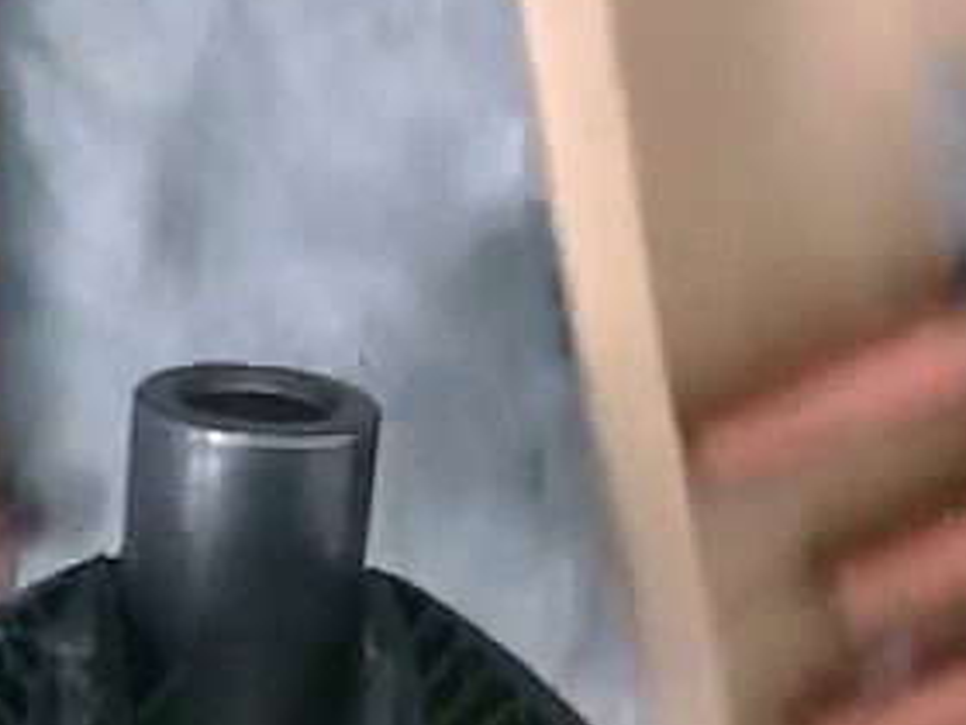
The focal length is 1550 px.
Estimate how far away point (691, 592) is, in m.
0.121
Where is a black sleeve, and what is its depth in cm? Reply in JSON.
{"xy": [253, 488], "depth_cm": 10.9}
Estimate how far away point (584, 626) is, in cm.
16.5
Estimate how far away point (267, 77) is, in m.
0.145
